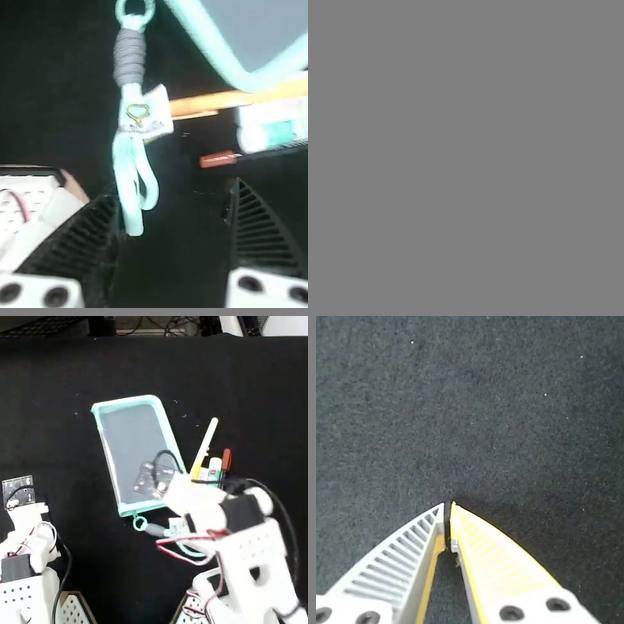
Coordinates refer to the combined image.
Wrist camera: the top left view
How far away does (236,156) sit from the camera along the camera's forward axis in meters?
0.215

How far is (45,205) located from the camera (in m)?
0.198

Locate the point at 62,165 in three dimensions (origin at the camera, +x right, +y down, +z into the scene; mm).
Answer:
(-67, 8, 216)

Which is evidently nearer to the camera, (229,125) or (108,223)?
(108,223)

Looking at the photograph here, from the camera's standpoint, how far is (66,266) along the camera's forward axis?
0.088 meters

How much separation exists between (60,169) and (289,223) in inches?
7.57

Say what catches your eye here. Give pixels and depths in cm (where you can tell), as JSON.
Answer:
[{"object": "white-green tube", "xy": [294, 125], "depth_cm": 20.0}, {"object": "orange pencil", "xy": [243, 99], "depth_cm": 19.4}, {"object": "strap", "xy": [136, 120]}]

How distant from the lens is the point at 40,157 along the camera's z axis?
0.213 meters

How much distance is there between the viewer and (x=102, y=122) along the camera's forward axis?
207mm

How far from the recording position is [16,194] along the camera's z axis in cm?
20.3

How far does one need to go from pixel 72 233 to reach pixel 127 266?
0.543ft

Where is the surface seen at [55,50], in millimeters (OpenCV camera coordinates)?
(-63, -66, 189)

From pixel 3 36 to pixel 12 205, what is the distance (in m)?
0.110

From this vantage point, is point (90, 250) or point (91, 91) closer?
point (90, 250)

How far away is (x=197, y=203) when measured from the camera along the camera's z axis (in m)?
0.231

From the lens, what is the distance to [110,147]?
212mm

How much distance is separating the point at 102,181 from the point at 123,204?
0.107 metres
